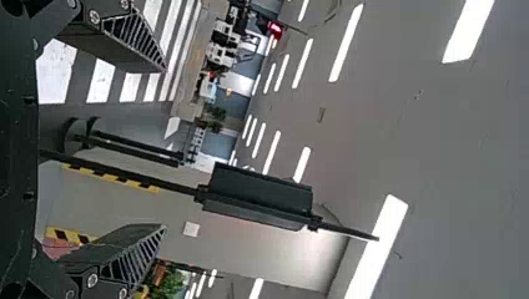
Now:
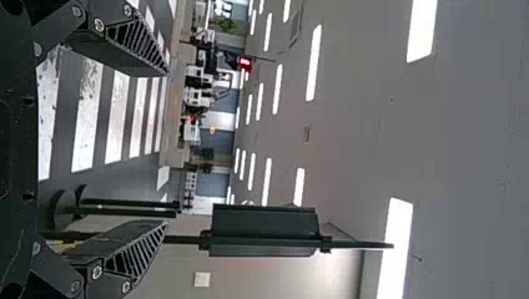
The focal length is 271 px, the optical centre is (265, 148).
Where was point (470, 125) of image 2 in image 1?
[489, 140]
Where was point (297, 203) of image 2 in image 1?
[296, 179]
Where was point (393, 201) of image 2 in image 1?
[390, 198]
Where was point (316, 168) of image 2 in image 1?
[322, 151]
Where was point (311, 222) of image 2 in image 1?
[305, 199]
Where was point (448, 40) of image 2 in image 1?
[493, 47]
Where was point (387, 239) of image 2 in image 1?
[374, 232]
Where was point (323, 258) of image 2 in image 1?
[309, 235]
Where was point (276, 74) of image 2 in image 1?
[304, 47]
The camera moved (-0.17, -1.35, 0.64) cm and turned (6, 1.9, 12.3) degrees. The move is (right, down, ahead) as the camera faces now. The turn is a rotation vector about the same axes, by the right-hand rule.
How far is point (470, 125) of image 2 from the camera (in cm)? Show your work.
Match in image 1: (489, 140)
Lens distortion: small
With the camera's turn undone = (489, 140) rotated by (-6, -1.9, -12.3) degrees = (469, 123)
Shift in y = 123 - 125 = -2 px, too small to triangulate
Depth by eye ≈ 167.7 cm
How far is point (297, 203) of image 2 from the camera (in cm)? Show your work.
Match in image 1: (296, 179)
Lens distortion: small
With the camera's turn undone = (296, 179) rotated by (-6, -1.9, -12.3) degrees = (296, 201)
Shift in y = 201 - 203 = -2 px, too small to triangulate
Depth by eye ≈ 444.3 cm
